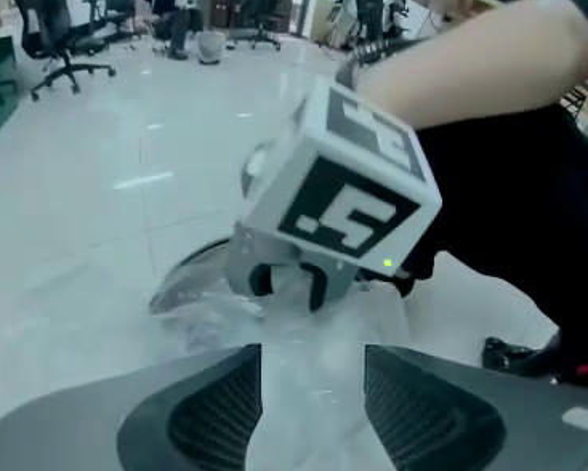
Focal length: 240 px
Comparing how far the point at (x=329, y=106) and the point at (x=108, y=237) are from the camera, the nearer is the point at (x=329, y=106).
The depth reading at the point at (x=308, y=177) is 0.088 m.
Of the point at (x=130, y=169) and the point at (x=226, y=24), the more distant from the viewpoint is the point at (x=226, y=24).
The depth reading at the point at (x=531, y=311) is 0.629 m.
